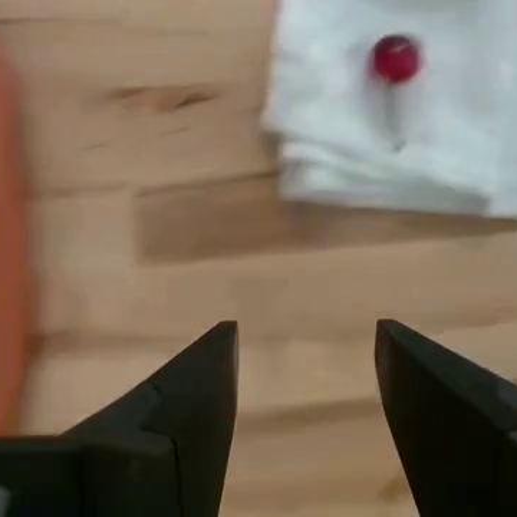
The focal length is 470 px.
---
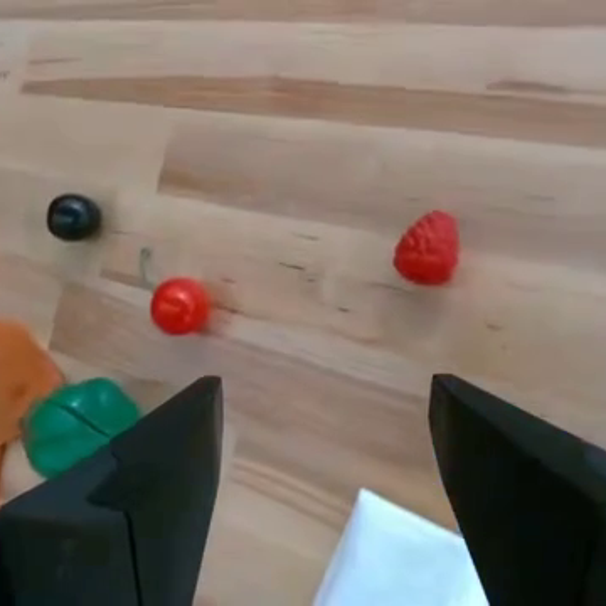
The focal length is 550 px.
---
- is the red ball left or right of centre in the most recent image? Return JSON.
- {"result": "left"}
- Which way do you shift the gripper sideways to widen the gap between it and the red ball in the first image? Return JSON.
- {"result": "left"}
